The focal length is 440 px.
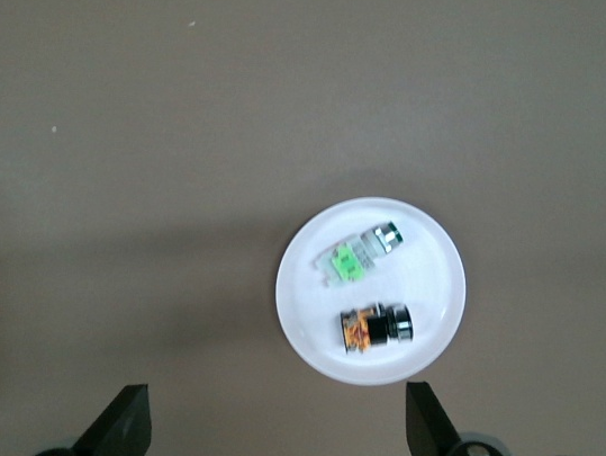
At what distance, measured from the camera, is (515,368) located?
447 mm

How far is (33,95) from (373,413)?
467 mm

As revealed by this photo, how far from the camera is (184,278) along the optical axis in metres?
0.439

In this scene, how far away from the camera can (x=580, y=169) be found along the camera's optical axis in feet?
1.400

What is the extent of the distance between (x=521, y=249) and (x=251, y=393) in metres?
0.313

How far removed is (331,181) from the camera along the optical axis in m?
0.429

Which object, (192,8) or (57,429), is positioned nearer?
(192,8)

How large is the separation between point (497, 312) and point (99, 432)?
413 mm

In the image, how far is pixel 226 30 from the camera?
0.415 m

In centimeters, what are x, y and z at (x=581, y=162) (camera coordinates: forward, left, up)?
(42.6, -27.6, 6.5)

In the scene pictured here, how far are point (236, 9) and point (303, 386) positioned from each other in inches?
14.91

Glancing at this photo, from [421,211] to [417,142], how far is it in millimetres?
69

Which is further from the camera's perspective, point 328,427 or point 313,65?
point 328,427

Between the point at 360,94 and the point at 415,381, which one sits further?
the point at 415,381

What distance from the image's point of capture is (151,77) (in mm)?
419

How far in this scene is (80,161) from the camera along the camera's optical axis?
1.401ft

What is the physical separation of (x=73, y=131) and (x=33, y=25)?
104 millimetres

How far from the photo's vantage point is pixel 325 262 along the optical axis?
417 mm

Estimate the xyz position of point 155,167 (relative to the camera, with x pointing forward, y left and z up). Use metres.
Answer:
(0.427, 0.144, 0.059)

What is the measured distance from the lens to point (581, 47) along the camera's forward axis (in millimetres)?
415

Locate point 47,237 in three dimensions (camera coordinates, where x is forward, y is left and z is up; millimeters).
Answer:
(434, 256, -9)
